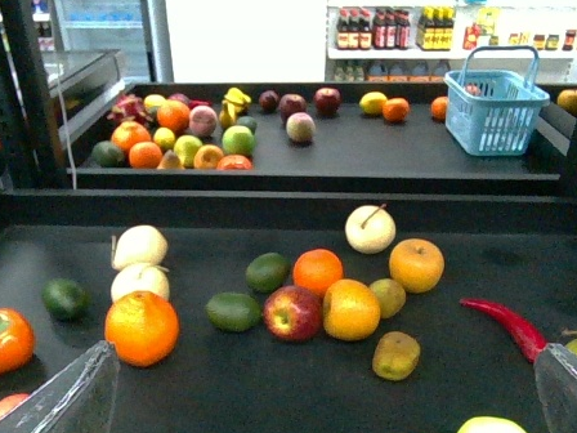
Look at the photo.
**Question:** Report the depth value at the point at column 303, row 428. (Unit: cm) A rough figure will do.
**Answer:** 60 centimeters from the camera.

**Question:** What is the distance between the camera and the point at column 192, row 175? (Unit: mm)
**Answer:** 1137 millimeters or so.

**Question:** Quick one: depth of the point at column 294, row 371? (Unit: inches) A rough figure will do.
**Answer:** 27 inches or so.

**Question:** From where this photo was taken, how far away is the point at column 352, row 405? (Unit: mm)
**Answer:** Approximately 631 millimeters.

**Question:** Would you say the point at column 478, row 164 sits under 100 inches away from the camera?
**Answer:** yes

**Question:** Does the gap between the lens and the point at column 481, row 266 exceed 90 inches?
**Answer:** no

